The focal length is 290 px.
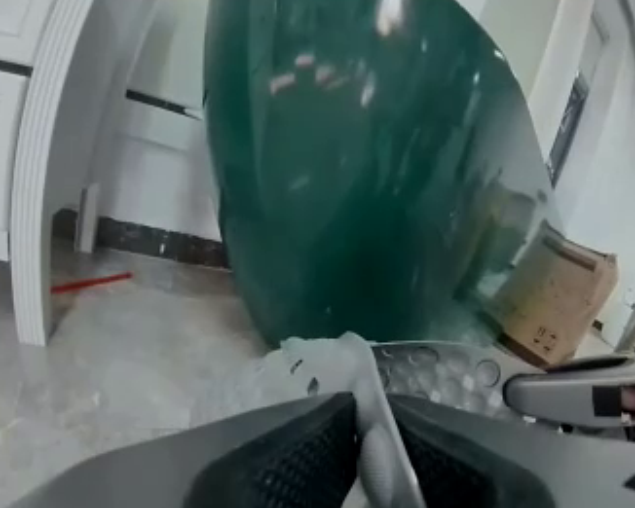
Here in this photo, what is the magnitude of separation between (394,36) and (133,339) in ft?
2.112

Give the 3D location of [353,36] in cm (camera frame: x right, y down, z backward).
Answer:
(3.2, -22.6, -26.3)

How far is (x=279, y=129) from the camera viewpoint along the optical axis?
36.5 centimetres

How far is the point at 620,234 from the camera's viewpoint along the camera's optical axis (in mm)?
2223

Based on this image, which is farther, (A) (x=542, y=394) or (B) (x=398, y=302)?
(B) (x=398, y=302)

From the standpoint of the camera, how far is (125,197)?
77.6 centimetres

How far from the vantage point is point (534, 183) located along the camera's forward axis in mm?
405

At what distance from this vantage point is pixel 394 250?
1.324 ft

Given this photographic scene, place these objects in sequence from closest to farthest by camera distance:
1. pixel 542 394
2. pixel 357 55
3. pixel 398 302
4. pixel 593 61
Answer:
1. pixel 542 394
2. pixel 357 55
3. pixel 398 302
4. pixel 593 61

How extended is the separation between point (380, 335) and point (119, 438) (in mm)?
431

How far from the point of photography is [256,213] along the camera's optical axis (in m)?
0.451

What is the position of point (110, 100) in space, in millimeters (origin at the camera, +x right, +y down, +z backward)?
(-517, -370, -613)

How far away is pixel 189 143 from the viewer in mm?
786

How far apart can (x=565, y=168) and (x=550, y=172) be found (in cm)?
16.5

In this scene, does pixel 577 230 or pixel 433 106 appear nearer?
pixel 433 106

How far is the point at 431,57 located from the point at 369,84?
0.233 ft

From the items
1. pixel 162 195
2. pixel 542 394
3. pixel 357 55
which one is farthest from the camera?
pixel 162 195

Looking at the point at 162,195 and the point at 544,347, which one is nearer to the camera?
the point at 162,195

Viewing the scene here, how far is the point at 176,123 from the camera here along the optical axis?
0.753 metres

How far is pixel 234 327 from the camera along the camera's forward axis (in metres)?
0.692

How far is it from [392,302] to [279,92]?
0.347 m

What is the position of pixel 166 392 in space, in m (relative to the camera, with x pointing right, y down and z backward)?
(-0.255, 0.228, -0.450)

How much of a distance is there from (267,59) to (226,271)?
734 mm
